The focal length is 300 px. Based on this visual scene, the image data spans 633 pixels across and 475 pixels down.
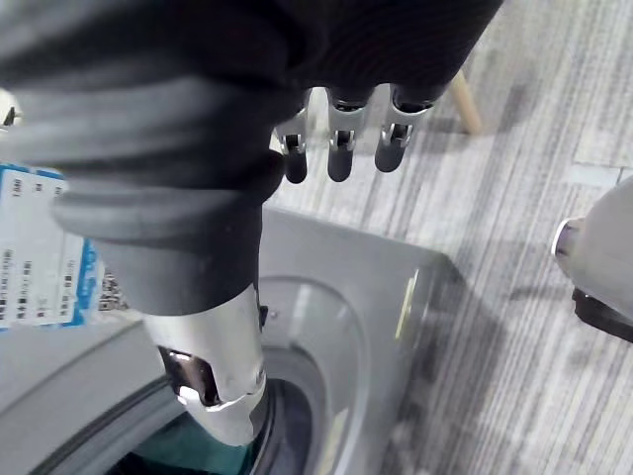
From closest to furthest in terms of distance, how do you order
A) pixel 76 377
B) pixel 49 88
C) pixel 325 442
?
pixel 49 88 < pixel 76 377 < pixel 325 442

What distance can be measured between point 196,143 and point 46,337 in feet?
0.422

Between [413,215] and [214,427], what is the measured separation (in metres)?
0.569

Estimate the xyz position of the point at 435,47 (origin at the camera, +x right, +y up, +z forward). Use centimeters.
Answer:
(3.0, 4.6, 7.0)

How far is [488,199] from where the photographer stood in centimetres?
51.2

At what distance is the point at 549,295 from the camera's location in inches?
17.90

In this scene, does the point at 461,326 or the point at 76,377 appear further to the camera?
the point at 461,326

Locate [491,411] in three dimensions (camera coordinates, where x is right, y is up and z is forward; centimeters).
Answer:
(29.7, -26.5, 48.5)

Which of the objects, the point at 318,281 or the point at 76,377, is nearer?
the point at 76,377

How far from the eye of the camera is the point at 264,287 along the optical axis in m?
0.213

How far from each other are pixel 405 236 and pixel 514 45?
370 mm

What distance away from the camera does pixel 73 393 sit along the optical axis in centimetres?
12.7

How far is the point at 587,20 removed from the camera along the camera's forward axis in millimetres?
453

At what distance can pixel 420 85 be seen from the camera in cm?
8.6

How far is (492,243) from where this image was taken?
504mm

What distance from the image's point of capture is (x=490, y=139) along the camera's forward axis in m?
0.519

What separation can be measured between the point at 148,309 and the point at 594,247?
0.707 ft

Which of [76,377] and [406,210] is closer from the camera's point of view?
[76,377]

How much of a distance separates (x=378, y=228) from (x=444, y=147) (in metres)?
0.193

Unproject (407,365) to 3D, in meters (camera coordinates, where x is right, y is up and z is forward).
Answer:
(0.174, -0.205, 0.522)

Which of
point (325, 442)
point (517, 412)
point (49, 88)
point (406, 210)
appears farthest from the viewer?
point (406, 210)

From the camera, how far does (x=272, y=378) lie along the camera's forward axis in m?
0.250

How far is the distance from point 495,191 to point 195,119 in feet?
1.883
